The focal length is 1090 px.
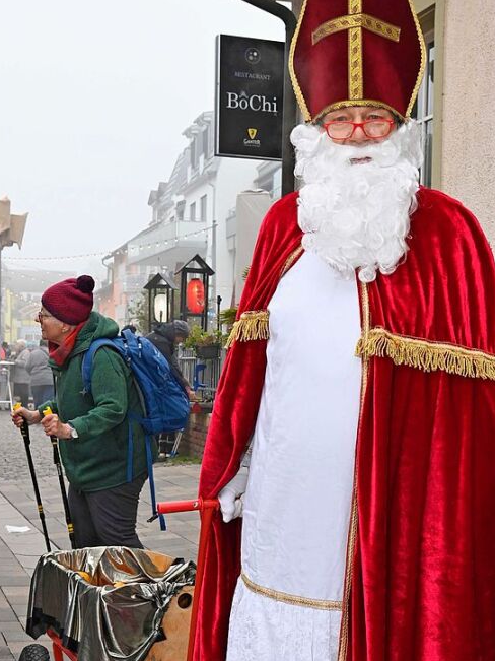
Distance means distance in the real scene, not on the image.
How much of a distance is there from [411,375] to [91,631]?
170 centimetres

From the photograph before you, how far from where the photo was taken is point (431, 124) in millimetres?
8631

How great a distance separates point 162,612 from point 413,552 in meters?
1.43

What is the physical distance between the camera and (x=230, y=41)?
33.4 feet

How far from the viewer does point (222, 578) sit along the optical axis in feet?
9.58

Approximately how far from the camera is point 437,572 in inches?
98.1

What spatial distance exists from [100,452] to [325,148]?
2.45m

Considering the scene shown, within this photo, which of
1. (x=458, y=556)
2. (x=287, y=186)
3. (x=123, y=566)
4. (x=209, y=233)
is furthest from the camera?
(x=209, y=233)

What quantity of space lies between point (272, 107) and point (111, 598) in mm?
7425

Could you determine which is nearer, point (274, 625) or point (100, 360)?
point (274, 625)

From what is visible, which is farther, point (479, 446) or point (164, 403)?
point (164, 403)

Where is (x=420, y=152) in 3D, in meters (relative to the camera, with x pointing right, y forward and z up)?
(0.44, 2.76, 0.45)

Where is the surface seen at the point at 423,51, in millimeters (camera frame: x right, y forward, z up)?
(459, 2855, 727)

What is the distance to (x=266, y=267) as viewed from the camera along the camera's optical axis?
9.32 ft

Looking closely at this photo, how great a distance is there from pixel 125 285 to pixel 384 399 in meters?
66.8

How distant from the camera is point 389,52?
2725 millimetres

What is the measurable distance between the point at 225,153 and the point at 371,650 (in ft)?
27.0

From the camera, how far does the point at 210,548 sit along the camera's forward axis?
293 cm

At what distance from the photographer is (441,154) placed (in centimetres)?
822

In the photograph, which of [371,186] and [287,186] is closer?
[371,186]

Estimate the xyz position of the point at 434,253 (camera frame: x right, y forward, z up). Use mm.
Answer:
(454, 2643, 187)

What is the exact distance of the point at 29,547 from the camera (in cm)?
800

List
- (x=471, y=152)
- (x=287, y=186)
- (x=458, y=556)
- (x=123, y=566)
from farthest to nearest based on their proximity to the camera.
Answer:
(x=287, y=186), (x=471, y=152), (x=123, y=566), (x=458, y=556)
